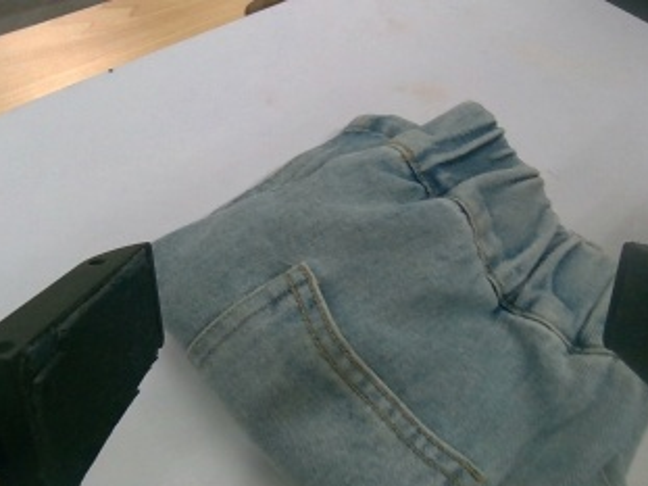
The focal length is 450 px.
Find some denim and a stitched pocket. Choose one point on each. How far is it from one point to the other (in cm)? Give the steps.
Denim: at (384, 293), depth ≈ 16.3 cm
Stitched pocket: at (340, 432), depth ≈ 14.6 cm
Offset in the image plane ≈ 4.6 cm
Depth offset = 16.3 - 14.6 = 1.7 cm
Total distance = √(offset in the image plane² + depth offset²) = √(4.6² + 1.7²) = 4.9 cm
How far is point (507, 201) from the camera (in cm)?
18.1
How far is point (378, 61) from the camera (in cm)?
31.7
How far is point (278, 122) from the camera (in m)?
0.27
